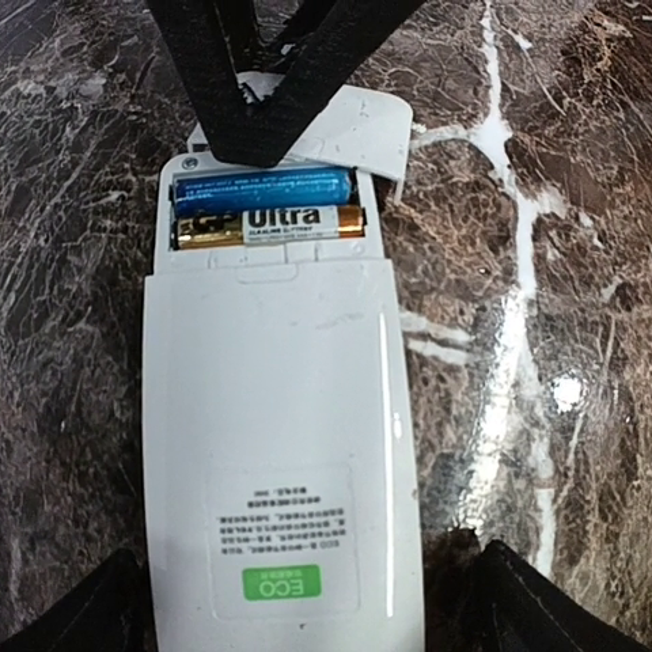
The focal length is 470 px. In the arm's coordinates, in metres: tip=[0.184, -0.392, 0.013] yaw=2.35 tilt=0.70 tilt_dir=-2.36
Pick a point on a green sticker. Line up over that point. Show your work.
Green sticker: pixel (281, 587)
Going straight down, the gripper lands at: (310, 574)
Error right in the image ≈ -0.005 m
Error up in the image ≈ 0.001 m
Image right, in the arm's axes = (cos(yaw), sin(yaw)) = (cos(2.35), sin(2.35)) = (-0.703, 0.711)
Image up, in the arm's axes = (-sin(yaw), cos(yaw)) = (-0.711, -0.703)
Move = error right * image right + error up * image up = -0.005 * (-0.703, 0.711) + 0.001 * (-0.711, -0.703) = (0.003, -0.004) m
New position = tip + move = (0.184, -0.392) + (0.003, -0.004) = (0.187, -0.396) m
Length of the move = sqrt(0.003^2 + (-0.004)^2) = 0.005 m
Lined up already (within 0.02 m)? 0.005 < 0.02, so yes
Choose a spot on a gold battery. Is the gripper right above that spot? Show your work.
Gold battery: pixel (269, 223)
Going straight down, the gripper lands at: (310, 574)
Error right in the image ≈ -0.008 m
Error up in the image ≈ 0.078 m
Image right, in the arm's axes = (cos(yaw), sin(yaw)) = (cos(2.35), sin(2.35)) = (-0.703, 0.711)
Image up, in the arm's axes = (-sin(yaw), cos(yaw)) = (-0.711, -0.703)
Move = error right * image right + error up * image up = -0.008 * (-0.703, 0.711) + 0.078 * (-0.711, -0.703) = (-0.050, -0.061) m
New position = tip + move = (0.184, -0.392) + (-0.050, -0.061) = (0.134, -0.453) m
Length of the move = sqrt((-0.050)^2 + (-0.061)^2) = 0.079 m
Lined up (within 0.02 m)? 0.079 >= 0.02, so no
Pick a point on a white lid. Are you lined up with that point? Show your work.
White lid: pixel (352, 131)
Going straight down, the gripper lands at: (310, 574)
Error right in the image ≈ 0.013 m
Error up in the image ≈ 0.105 m
Image right, in the arm's axes = (cos(yaw), sin(yaw)) = (cos(2.35), sin(2.35)) = (-0.703, 0.711)
Image up, in the arm's axes = (-sin(yaw), cos(yaw)) = (-0.711, -0.703)
Move = error right * image right + error up * image up = 0.013 * (-0.703, 0.711) + 0.105 * (-0.711, -0.703) = (-0.084, -0.065) m
New position = tip + move = (0.184, -0.392) + (-0.084, -0.065) = (0.100, -0.457) m
Length of the move = sqrt((-0.084)^2 + (-0.065)^2) = 0.106 m
Lined up (within 0.02 m)? 0.106 >= 0.02, so no
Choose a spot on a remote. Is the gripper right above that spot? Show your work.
Remote: pixel (277, 409)
Going straight down, the gripper lands at: (310, 574)
Error right in the image ≈ -0.005 m
Error up in the image ≈ 0.036 m
Image right, in the arm's axes = (cos(yaw), sin(yaw)) = (cos(2.35), sin(2.35)) = (-0.703, 0.711)
Image up, in the arm's axes = (-sin(yaw), cos(yaw)) = (-0.711, -0.703)
Move = error right * image right + error up * image up = -0.005 * (-0.703, 0.711) + 0.036 * (-0.711, -0.703) = (-0.022, -0.029) m
New position = tip + move = (0.184, -0.392) + (-0.022, -0.029) = (0.162, -0.421) m
Length of the move = sqrt((-0.022)^2 + (-0.029)^2) = 0.036 m
Lined up (within 0.02 m)? 0.036 >= 0.02, so no
